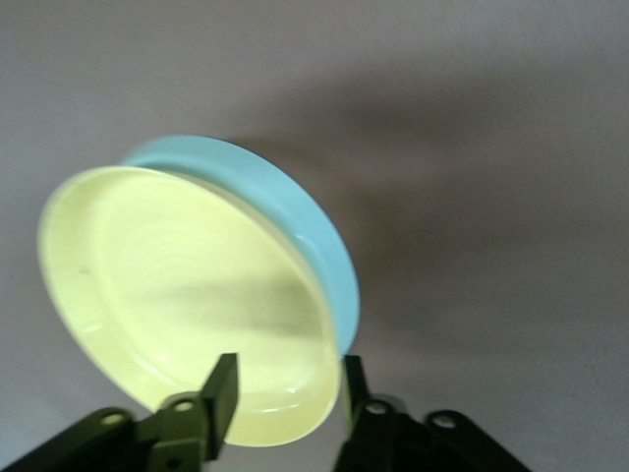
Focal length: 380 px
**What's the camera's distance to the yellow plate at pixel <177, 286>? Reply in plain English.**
8.5 inches.

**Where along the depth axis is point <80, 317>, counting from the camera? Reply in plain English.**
Roughly 9.1 inches from the viewpoint.

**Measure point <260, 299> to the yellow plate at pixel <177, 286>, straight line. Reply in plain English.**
Just about 2.1 inches.

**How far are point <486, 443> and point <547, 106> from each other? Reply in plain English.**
Around 4.7 inches, point to point.

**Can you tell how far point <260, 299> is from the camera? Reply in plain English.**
Close to 7.9 inches.

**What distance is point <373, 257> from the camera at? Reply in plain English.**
Estimated at 7.8 inches.

